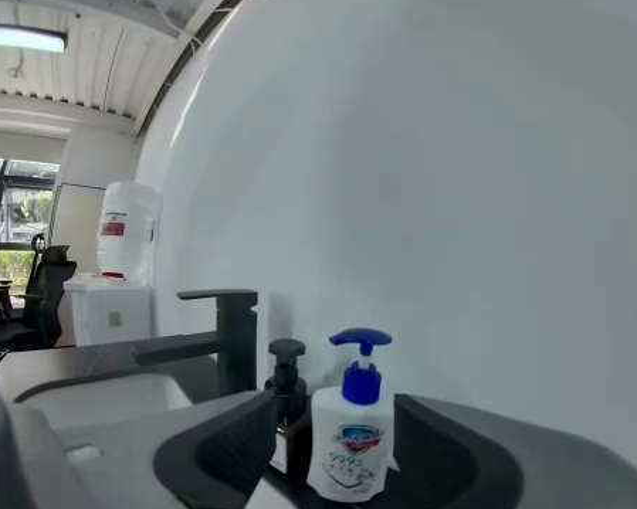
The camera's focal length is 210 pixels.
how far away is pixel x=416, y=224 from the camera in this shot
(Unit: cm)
19.0 centimetres
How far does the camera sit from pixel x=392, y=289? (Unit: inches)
7.8 inches
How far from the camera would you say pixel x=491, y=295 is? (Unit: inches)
5.5 inches
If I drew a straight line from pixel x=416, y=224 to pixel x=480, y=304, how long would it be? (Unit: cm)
9.1 centimetres
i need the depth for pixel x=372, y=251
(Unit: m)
0.219 metres
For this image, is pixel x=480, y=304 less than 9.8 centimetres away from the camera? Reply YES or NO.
NO
